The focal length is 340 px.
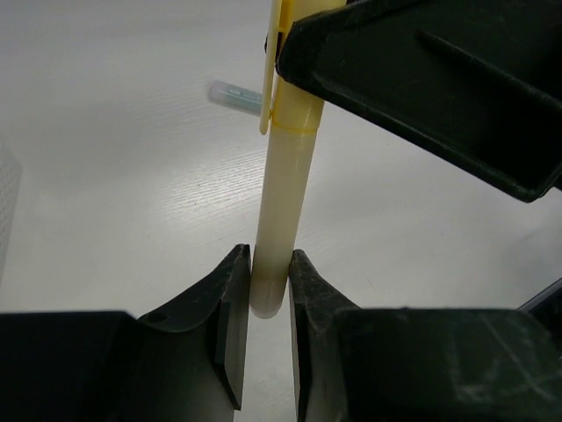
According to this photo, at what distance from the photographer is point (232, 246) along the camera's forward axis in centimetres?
37.9

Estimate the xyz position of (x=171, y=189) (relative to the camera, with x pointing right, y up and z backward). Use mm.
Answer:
(-121, 29, -372)

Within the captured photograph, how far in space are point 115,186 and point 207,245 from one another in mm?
113

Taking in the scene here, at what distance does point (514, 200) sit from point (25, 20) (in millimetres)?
698

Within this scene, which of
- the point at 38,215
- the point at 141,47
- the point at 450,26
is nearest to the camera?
the point at 450,26

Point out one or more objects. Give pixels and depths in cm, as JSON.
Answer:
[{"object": "pale yellow marker", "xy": [285, 202], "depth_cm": 11.4}]

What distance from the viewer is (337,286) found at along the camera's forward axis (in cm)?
40.8

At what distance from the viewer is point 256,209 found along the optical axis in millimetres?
399

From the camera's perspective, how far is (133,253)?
344 mm

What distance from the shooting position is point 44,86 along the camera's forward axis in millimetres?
355

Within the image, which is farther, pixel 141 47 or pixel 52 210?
pixel 141 47

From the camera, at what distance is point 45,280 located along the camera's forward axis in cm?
31.4

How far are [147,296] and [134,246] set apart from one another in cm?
5.2

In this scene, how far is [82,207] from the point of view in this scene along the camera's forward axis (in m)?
0.339

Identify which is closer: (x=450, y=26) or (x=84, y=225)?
(x=450, y=26)

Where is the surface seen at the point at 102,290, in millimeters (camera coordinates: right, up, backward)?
(-174, -71, -327)

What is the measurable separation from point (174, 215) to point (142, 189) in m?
0.043

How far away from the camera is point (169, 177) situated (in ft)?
1.230
